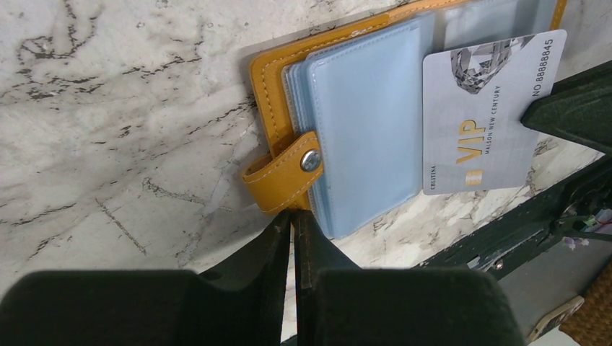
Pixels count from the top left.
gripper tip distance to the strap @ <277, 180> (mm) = 37
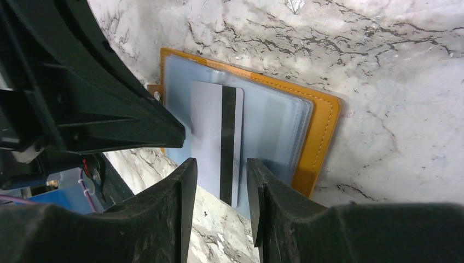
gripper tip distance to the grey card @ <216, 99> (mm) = 44
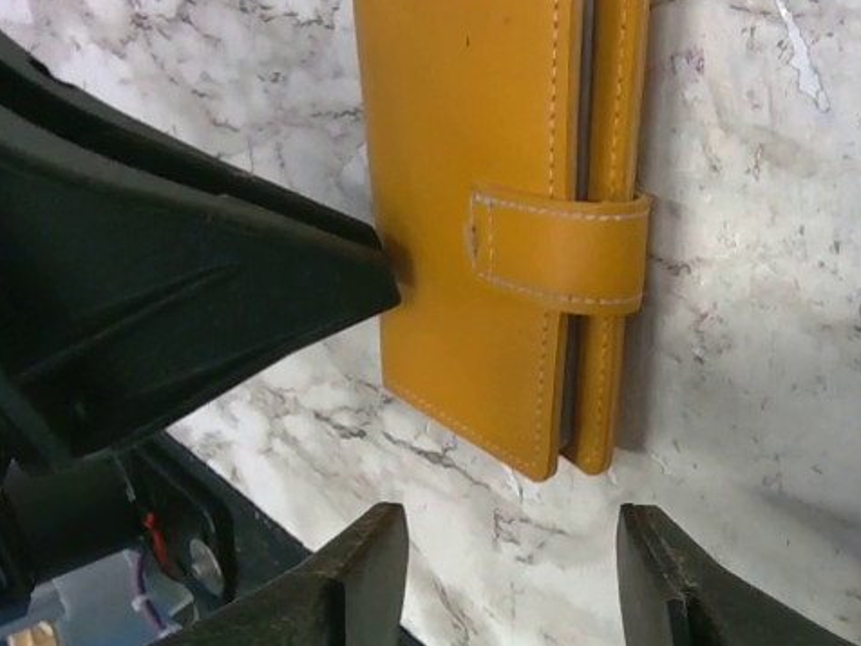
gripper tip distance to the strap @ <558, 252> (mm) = 51
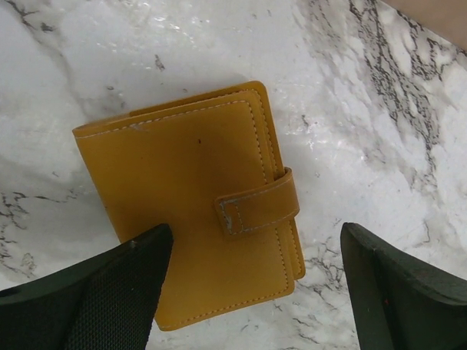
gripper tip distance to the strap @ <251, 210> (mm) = 10
